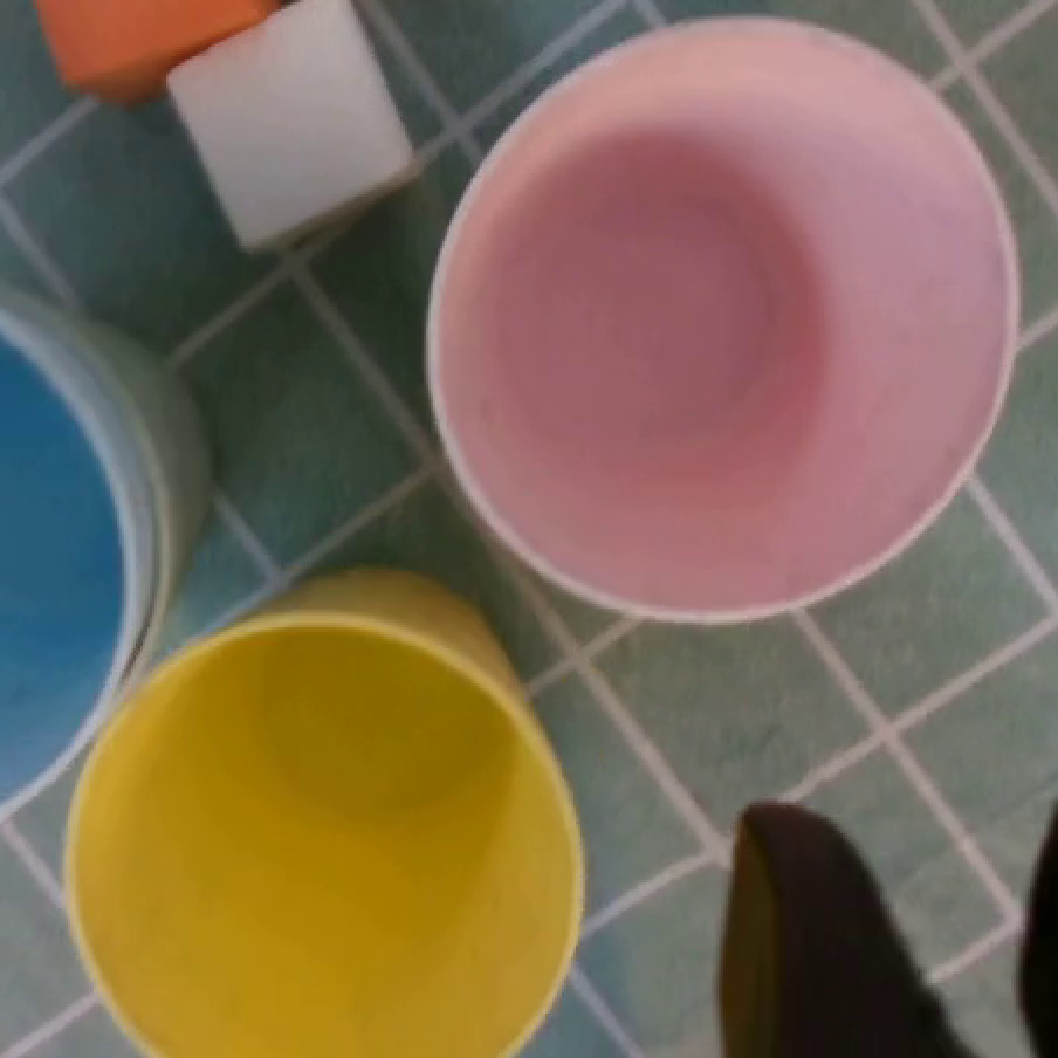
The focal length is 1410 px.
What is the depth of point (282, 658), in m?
0.278
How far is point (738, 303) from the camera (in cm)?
25.7
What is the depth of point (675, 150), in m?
0.243
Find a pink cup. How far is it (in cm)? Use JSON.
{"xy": [724, 312], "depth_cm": 25.7}
